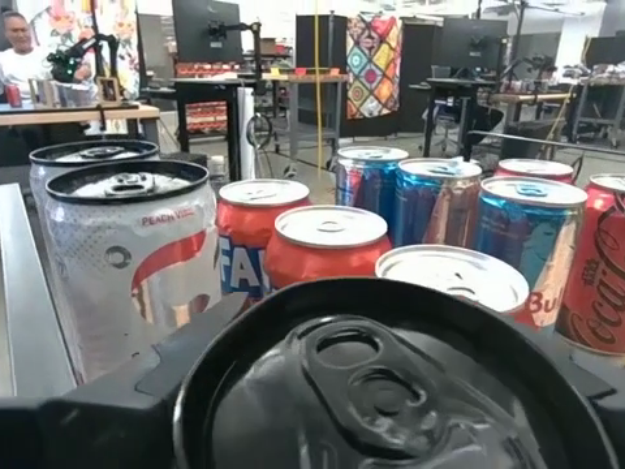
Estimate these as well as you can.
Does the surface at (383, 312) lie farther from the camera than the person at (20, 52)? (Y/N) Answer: N
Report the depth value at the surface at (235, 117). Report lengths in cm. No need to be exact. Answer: 334 cm
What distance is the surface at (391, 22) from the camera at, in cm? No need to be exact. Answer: 551 cm
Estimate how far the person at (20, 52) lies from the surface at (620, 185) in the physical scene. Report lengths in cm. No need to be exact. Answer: 371 cm
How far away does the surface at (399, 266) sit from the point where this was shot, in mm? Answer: 162 mm
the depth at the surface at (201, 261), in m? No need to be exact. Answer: 0.15 m
